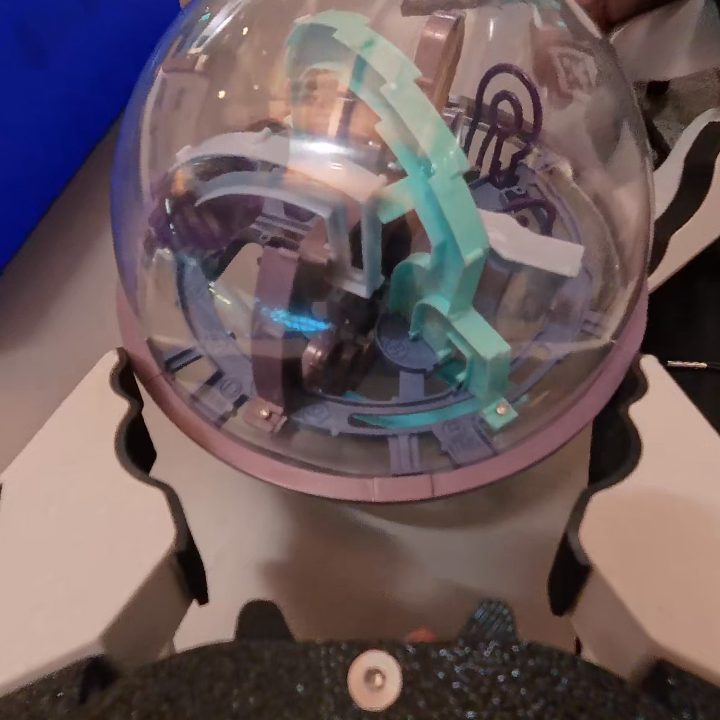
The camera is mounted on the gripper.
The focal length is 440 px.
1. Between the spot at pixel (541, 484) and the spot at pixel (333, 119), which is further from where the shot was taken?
the spot at pixel (541, 484)
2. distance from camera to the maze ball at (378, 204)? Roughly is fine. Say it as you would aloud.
ninety-five millimetres
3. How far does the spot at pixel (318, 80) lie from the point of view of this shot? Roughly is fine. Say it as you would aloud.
one hundred one millimetres
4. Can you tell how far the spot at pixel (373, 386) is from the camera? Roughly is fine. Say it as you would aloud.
one hundred three millimetres
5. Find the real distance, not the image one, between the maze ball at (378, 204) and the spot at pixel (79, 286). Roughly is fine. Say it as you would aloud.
two hundred sixteen millimetres
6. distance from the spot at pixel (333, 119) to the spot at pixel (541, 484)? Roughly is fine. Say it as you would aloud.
one hundred sixty-eight millimetres
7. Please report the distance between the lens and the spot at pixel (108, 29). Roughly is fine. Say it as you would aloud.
two hundred seventy-two millimetres
